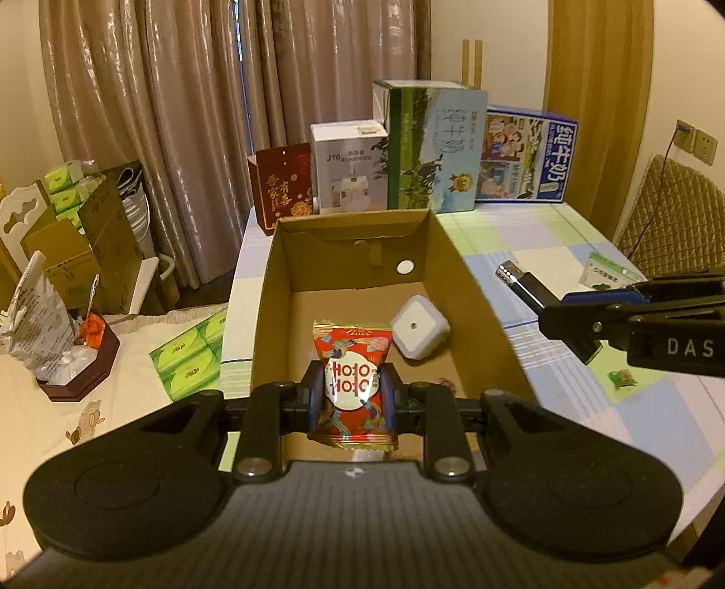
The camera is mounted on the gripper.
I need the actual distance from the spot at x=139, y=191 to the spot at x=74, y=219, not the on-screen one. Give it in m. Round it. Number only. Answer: 0.52
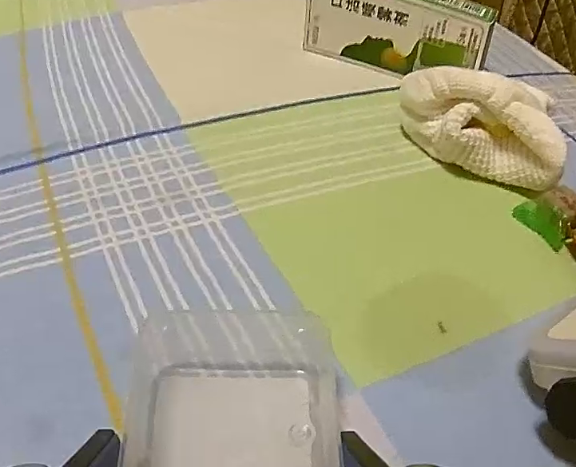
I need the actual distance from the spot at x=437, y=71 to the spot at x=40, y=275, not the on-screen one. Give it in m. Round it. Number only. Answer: 0.21
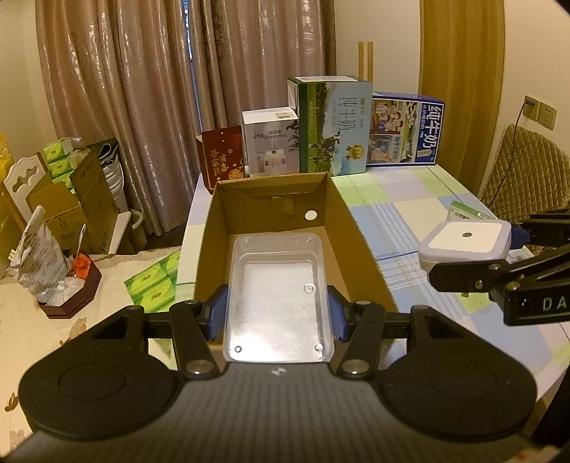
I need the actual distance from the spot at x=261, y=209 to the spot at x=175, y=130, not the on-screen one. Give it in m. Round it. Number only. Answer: 1.23
